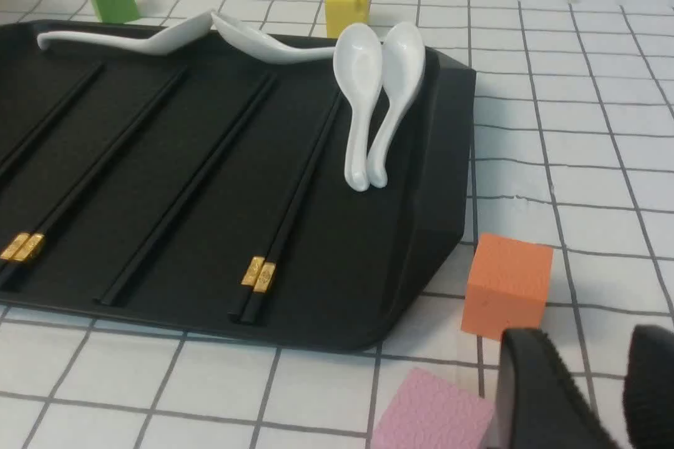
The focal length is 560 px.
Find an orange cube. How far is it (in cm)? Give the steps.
Location: (507, 284)
Endpoints: (467, 281), (547, 298)
Apparent size = sqrt((547 - 467)**2 + (298 - 281)**2) = 82 px
Real size ~ 3.6 cm
Depth = focal length * real size / apparent size = 560 * 3.6 / 82 = 24.6 cm
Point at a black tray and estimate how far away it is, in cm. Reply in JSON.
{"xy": [440, 188], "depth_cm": 32.8}
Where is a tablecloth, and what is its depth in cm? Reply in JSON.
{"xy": [634, 155], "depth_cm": 39.2}
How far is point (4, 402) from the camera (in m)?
0.275
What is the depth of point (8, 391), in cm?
27.9
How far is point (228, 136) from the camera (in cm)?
42.5
